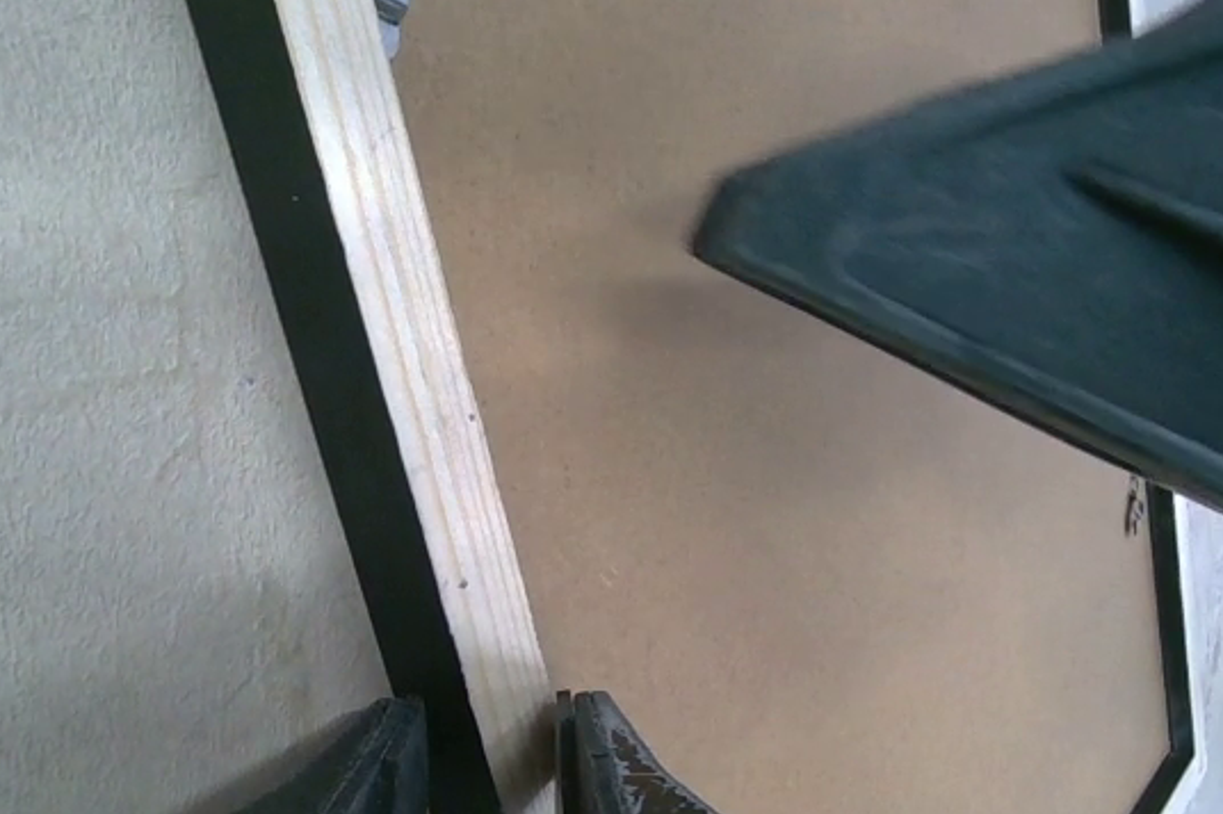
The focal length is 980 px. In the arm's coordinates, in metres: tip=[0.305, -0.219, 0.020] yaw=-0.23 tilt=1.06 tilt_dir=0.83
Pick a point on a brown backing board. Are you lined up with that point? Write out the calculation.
Brown backing board: pixel (833, 568)
Spot straight below the gripper: (490, 714)
Error right in the picture ≈ 0.110 m
Error up in the picture ≈ 0.024 m
Picture right, in the arm's axes = (cos(yaw), sin(yaw)) = (cos(-0.23), sin(-0.23)) = (0.974, -0.228)
Picture up, in the arm's axes = (-sin(yaw), cos(yaw)) = (0.228, 0.974)
Move = error right · picture right + error up · picture up = 0.110 · (0.974, -0.228) + 0.024 · (0.228, 0.974) = (0.113, -0.002) m
Goal = tip + move = (0.305, -0.219) + (0.113, -0.002) = (0.418, -0.221) m
Length of the move = √(0.113² + (-0.002)²) = 0.113 m
Lined up (within 0.02 m)? 0.113 ≥ 0.02, so no
